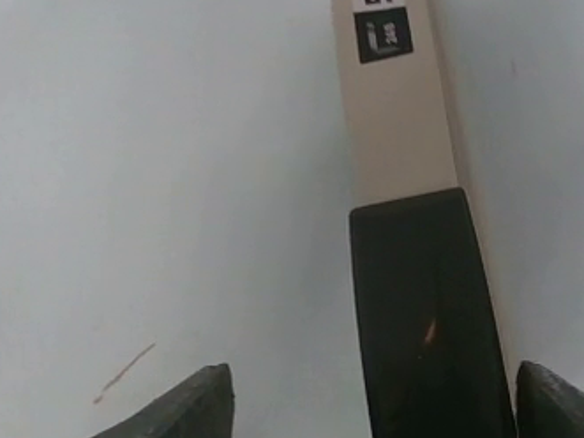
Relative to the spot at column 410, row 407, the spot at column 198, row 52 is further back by 10.6 centimetres.
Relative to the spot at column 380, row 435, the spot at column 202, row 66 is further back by 10.4 centimetres.
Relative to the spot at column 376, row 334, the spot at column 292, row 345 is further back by 6.1 centimetres.
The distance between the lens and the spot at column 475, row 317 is 13.1 centimetres.
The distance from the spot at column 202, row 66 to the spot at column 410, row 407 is 14.3 centimetres.
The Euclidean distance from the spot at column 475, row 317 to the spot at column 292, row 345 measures 7.7 centimetres.
